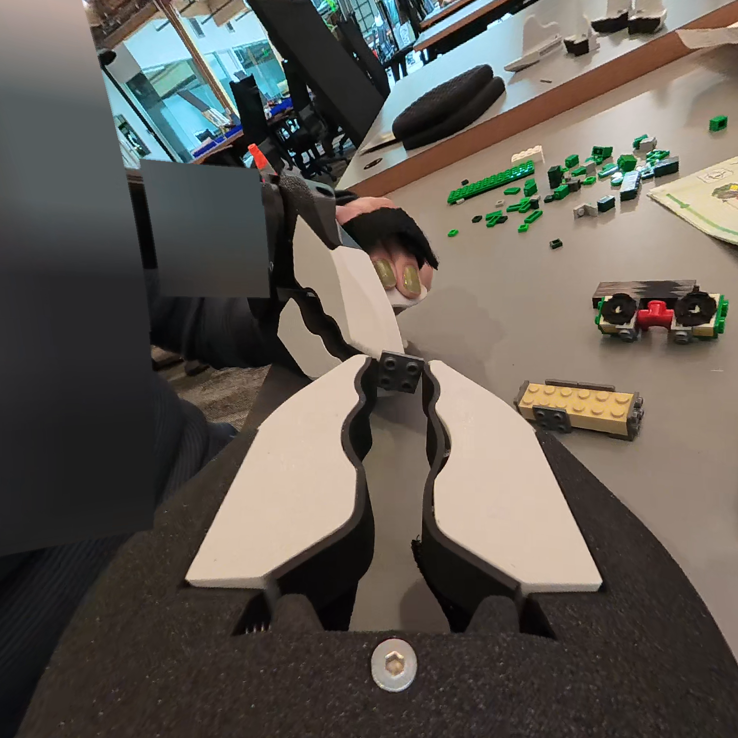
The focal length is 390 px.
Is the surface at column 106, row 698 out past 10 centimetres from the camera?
no
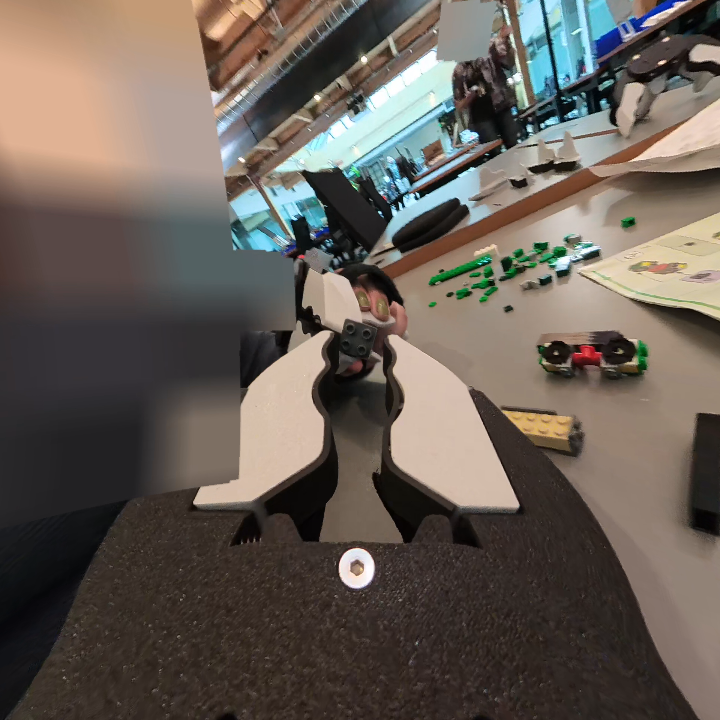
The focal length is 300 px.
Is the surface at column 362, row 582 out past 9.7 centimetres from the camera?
no
